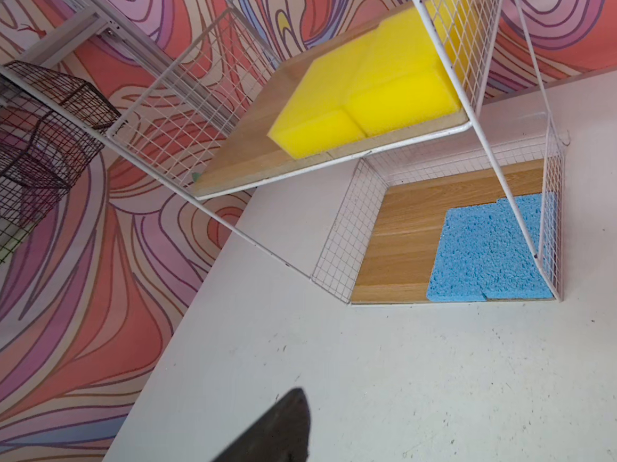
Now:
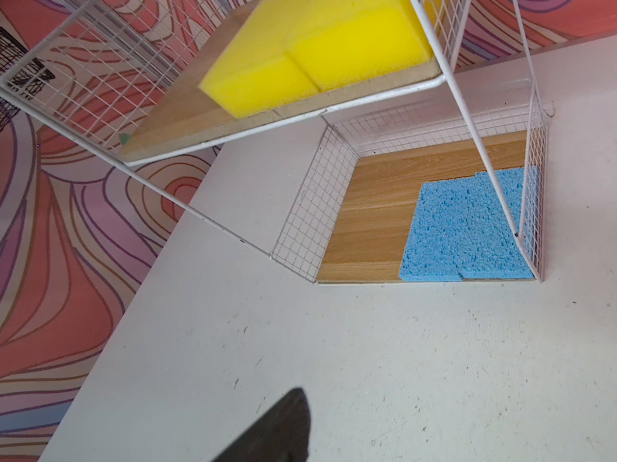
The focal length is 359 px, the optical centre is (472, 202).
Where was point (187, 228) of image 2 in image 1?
[231, 255]
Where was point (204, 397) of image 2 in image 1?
[248, 411]
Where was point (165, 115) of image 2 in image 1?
[231, 156]
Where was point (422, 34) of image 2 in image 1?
[453, 91]
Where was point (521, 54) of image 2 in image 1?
[537, 88]
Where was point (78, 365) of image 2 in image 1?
[132, 382]
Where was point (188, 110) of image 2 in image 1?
[250, 152]
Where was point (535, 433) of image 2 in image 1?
[557, 446]
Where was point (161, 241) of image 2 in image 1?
[207, 267]
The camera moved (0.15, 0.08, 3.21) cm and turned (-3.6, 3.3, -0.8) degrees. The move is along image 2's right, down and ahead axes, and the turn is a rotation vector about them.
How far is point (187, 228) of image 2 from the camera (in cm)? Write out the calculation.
Same point in image 1: (231, 255)
Lens distortion: small
Corrected for the turn = (231, 255) rotated by (3.6, -3.3, 0.8) degrees = (201, 230)
Shift in x = 201 − 187 = 14 px
Pixels from centre = 201 − 472 = -271 px
Depth = (focal length × move right − pixels from centre × move ahead) ÷ shift = (359 × 0.15 − (-271) × 3.21) ÷ 14 = (53.85 − (-869.91)) ÷ 14 = 923.76 ÷ 14 = 66.0 cm
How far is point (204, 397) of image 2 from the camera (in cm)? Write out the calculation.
Same point in image 1: (248, 411)
Lens distortion: small, but non-square pixels can throw off triangulation
Depth ≈ 45.0 cm
